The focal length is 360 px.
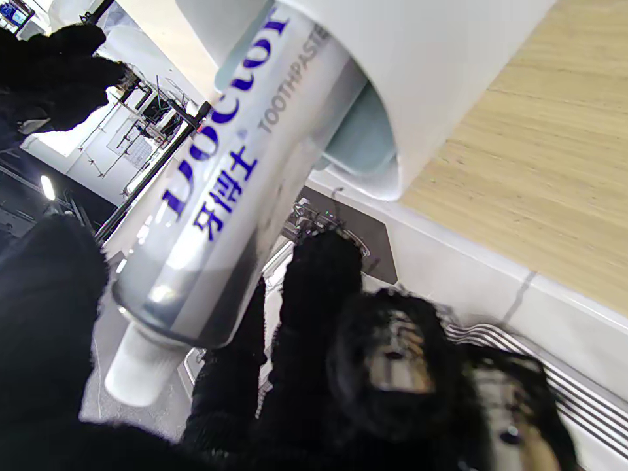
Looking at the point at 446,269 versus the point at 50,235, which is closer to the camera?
the point at 50,235

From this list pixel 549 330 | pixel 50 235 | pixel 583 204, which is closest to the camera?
pixel 50 235

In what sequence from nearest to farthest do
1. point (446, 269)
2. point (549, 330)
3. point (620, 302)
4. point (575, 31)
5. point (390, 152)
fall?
point (390, 152), point (575, 31), point (620, 302), point (549, 330), point (446, 269)

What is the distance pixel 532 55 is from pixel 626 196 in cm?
10.5

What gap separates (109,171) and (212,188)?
205.73 inches

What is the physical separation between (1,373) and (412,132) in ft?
0.332

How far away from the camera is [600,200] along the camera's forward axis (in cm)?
23.6

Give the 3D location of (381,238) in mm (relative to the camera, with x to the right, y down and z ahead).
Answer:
(106, 5, 573)

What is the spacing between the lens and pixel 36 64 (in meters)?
0.191

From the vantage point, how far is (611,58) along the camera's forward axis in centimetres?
16.0

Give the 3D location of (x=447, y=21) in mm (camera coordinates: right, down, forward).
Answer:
(33, -54, 94)

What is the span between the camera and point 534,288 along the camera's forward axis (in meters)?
0.415

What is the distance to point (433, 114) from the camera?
10.4 cm

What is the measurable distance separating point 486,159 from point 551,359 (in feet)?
0.786

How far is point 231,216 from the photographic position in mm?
80

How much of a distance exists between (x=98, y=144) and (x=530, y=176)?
17.016ft

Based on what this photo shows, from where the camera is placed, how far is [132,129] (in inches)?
173.58

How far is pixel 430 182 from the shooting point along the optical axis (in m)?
0.389

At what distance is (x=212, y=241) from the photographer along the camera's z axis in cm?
7.9

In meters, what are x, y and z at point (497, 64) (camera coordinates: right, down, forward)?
(0.061, -0.057, 0.125)

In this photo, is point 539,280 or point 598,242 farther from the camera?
point 539,280

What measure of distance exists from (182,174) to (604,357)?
0.437 metres

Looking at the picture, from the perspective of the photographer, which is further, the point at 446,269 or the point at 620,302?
the point at 446,269
